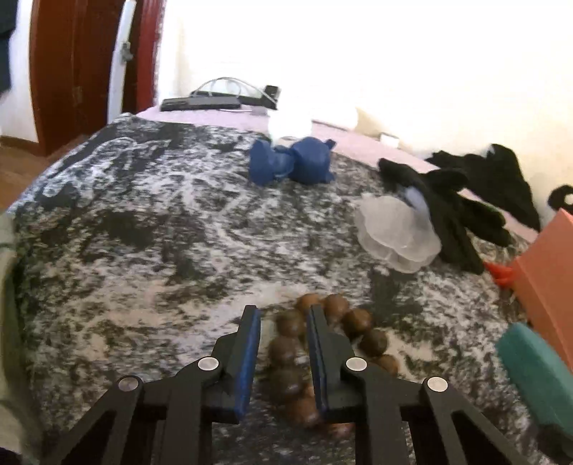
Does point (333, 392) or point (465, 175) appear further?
point (465, 175)

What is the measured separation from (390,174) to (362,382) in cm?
32.0

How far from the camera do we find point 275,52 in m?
0.474

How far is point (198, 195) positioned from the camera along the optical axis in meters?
0.235

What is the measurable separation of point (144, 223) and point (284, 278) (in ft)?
0.445

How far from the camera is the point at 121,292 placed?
14.1 cm

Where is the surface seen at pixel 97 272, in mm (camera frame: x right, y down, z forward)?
(-147, 26, 146)

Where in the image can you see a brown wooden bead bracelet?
(287, 354)

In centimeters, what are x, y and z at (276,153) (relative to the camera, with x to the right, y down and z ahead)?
(-0.7, -9.6, 25.1)

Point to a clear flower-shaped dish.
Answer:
(394, 232)

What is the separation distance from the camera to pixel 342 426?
0.107 metres

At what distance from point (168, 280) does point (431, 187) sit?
32.2 cm

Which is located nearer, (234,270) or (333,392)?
(333,392)

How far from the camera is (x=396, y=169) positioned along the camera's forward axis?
30.8 cm

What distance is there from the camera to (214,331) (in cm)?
14.0

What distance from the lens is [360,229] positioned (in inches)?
9.38

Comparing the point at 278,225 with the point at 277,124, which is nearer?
the point at 278,225

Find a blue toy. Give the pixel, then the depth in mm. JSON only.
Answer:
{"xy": [294, 164], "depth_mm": 267}

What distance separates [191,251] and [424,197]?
276mm

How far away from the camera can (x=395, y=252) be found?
0.214 m
